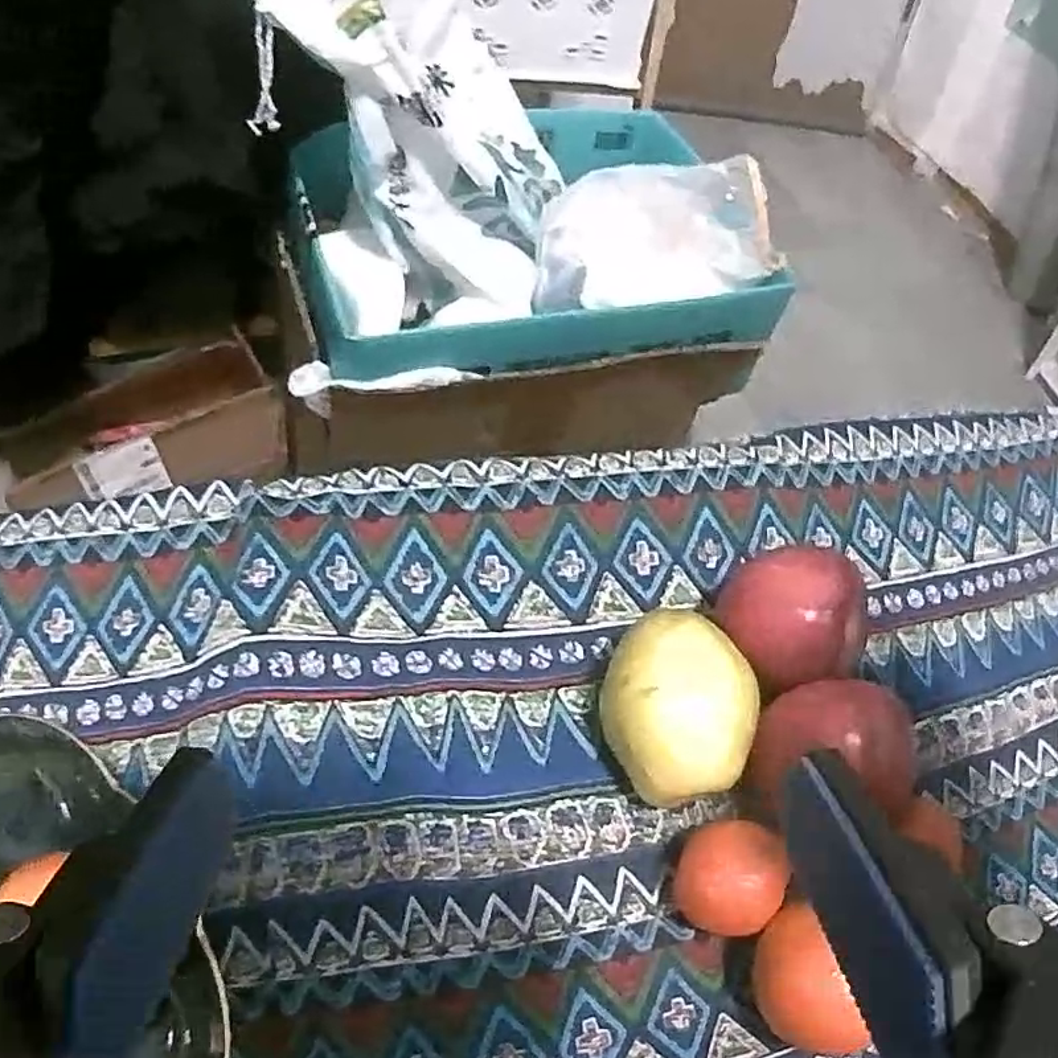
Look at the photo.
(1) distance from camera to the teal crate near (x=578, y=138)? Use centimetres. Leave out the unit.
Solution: 69
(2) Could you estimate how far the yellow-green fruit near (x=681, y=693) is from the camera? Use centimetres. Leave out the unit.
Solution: 29
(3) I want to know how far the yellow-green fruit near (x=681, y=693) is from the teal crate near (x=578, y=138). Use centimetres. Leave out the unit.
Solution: 58
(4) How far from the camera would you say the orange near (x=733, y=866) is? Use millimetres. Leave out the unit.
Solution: 274
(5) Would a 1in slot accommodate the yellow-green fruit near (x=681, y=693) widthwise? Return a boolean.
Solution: False
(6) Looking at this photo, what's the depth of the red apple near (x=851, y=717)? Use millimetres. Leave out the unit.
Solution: 286
